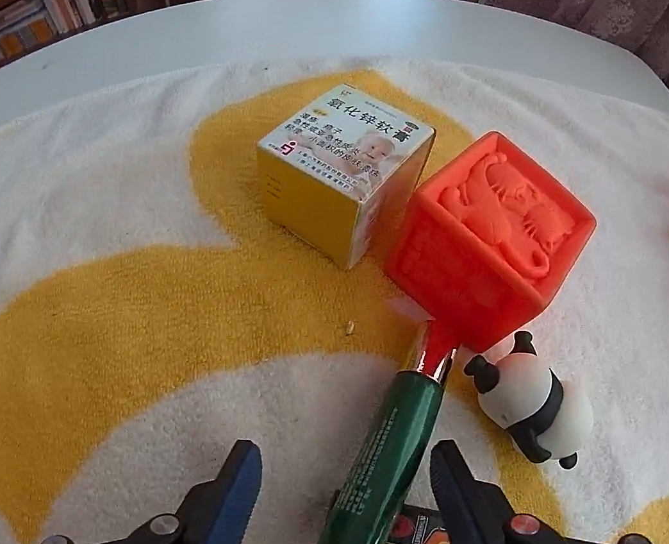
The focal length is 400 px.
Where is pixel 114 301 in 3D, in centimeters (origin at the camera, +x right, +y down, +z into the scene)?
(-9.2, 0.9, 14.7)

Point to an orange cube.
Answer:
(493, 235)

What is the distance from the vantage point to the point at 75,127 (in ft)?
0.64

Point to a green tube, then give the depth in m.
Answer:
[378, 510], 0.097 m

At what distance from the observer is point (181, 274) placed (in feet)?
0.51

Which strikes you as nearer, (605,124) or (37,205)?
(37,205)

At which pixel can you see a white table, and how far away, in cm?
(339, 29), 25.5 cm

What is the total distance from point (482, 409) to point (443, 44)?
0.26 m

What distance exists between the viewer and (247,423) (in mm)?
130

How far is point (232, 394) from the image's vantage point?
0.439 ft

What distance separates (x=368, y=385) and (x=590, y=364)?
0.10 m

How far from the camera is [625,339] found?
0.15m

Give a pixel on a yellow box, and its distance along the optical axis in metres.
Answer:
(346, 170), 0.126 metres

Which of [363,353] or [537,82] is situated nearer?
[363,353]

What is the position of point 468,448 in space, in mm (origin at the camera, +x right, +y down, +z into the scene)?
(50, 64, 130)

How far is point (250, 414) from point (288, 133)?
3.95 inches

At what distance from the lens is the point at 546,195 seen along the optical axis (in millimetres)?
126

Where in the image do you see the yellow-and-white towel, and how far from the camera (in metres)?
[83, 344], 0.138 metres

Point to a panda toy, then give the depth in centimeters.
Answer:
(532, 408), 11.5 centimeters

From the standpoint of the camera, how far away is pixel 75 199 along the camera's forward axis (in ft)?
0.56

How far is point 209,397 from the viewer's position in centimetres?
13.2

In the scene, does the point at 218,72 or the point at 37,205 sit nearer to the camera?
the point at 37,205

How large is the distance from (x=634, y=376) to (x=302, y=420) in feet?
0.52
